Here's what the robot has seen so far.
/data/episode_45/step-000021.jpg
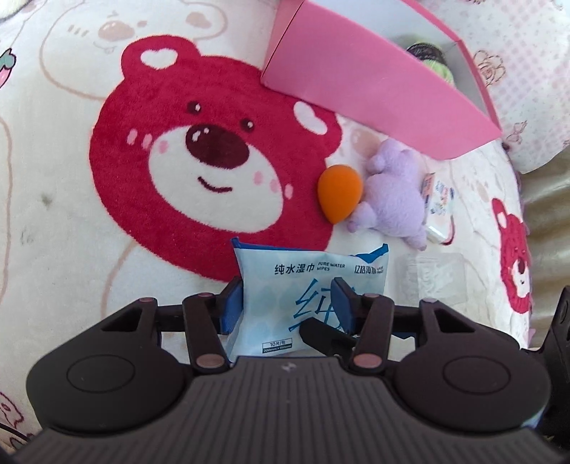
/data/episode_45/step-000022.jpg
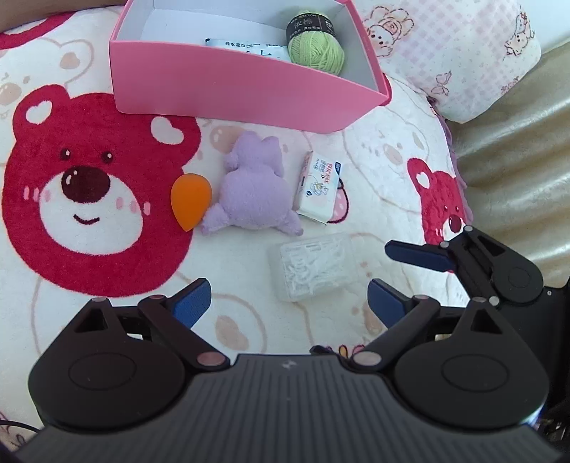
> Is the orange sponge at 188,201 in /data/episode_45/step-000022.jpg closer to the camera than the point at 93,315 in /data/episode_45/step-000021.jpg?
no
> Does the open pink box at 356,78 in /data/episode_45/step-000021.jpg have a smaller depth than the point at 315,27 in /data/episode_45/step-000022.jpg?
yes
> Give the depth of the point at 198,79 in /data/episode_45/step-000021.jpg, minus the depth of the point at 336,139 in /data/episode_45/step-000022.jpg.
-14.3cm
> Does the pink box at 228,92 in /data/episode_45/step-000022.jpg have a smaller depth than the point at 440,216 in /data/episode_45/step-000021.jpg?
yes
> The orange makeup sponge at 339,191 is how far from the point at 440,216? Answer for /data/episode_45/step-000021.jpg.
15.2cm
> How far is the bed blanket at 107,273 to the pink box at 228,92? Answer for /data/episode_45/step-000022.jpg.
20.6cm
